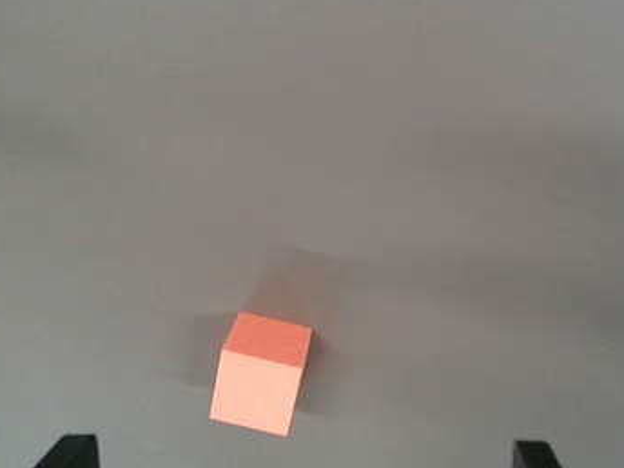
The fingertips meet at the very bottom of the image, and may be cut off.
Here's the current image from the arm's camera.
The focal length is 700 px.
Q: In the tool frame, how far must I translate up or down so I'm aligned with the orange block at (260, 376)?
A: Down: 112 mm
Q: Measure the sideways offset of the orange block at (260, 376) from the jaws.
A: Left: 58 mm
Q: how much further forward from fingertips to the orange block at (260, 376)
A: Approx. 340 mm
